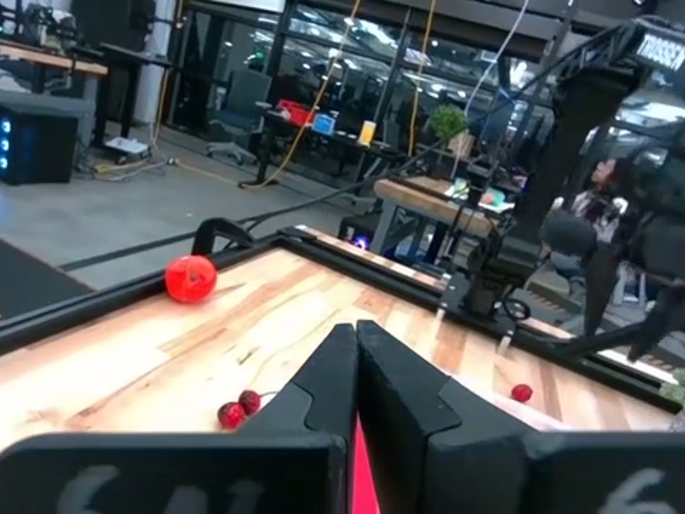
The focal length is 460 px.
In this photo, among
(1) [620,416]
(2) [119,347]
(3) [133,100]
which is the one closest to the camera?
(2) [119,347]

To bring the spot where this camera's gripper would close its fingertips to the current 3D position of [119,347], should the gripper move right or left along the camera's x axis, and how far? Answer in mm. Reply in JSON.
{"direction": "left", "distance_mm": 224}

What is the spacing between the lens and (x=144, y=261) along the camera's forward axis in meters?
2.544

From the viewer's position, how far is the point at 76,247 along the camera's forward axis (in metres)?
2.439

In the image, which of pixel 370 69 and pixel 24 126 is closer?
pixel 24 126

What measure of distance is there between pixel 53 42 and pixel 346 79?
262.0 cm

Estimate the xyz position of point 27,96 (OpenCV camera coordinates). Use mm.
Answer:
(-2300, -1175, 3201)

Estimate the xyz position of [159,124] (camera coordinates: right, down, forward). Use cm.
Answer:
(-201.8, -145.1, 494.1)

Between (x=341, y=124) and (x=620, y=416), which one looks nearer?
(x=620, y=416)

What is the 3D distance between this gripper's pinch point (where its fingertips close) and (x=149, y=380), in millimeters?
363

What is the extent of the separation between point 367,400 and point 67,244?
278.4 centimetres

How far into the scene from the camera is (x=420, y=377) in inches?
3.01

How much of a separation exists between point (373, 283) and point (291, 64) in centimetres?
455.1

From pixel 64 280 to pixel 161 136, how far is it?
381.2cm

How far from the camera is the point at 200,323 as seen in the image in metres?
0.535

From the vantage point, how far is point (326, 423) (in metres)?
0.061

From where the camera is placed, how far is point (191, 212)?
11.964 feet

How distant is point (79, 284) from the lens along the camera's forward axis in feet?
6.828

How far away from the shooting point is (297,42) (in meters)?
4.832

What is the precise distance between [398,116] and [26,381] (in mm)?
4571

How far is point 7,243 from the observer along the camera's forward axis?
2.218 m

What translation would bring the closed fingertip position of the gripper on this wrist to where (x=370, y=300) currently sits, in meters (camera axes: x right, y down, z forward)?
(0.043, 0.053, 0.675)

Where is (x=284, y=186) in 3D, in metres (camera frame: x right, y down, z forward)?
(-0.678, -0.817, 5.331)

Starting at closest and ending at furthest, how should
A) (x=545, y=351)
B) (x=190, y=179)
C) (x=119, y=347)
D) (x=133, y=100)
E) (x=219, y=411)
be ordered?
1. (x=219, y=411)
2. (x=119, y=347)
3. (x=545, y=351)
4. (x=133, y=100)
5. (x=190, y=179)

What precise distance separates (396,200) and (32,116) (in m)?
2.522

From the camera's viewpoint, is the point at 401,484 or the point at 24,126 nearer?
the point at 401,484

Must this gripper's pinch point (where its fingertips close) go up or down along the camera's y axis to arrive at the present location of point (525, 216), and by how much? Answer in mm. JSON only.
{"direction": "up", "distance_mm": 80}
